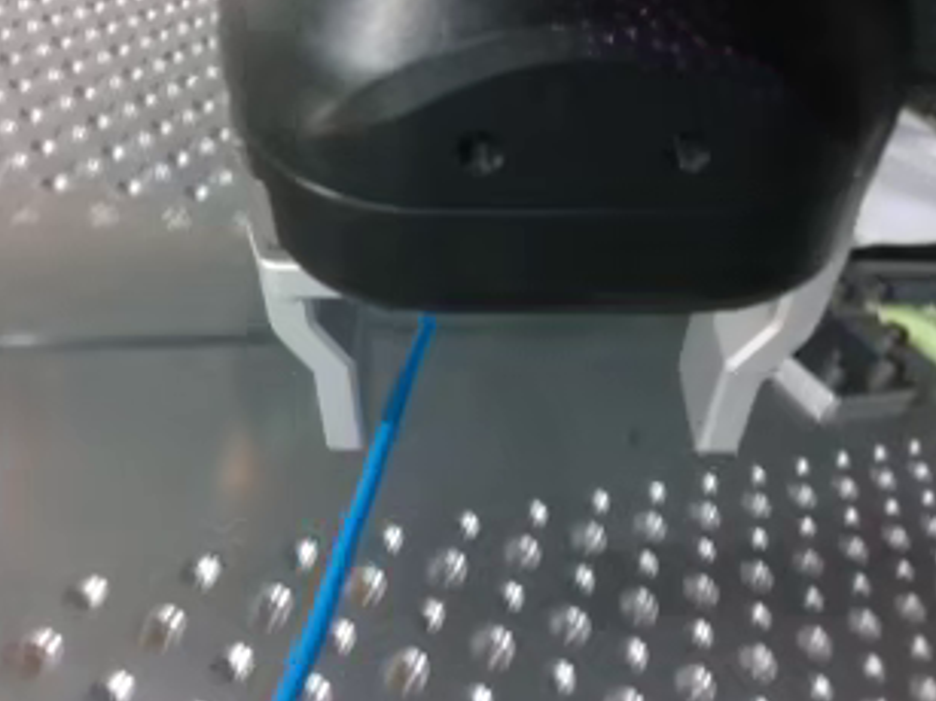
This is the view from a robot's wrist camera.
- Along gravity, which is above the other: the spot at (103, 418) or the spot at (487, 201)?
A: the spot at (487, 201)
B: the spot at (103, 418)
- A
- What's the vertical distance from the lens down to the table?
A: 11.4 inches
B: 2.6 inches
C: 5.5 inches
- C
